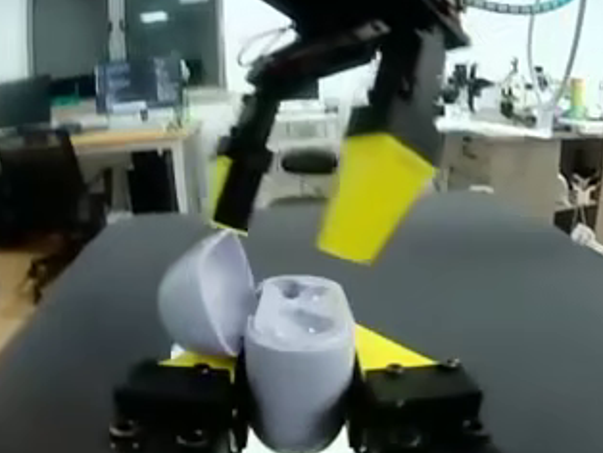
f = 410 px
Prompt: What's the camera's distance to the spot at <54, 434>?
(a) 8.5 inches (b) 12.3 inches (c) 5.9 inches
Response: (a)

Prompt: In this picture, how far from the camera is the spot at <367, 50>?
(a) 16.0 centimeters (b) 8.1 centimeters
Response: (a)

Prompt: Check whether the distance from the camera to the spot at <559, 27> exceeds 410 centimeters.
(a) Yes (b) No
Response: (b)

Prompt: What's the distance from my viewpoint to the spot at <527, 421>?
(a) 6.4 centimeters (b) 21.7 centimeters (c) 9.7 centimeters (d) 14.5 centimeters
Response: (b)

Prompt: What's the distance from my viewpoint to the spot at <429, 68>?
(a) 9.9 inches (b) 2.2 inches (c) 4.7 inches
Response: (c)

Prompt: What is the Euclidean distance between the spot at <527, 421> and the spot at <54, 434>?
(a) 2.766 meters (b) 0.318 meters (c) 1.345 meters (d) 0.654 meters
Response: (b)

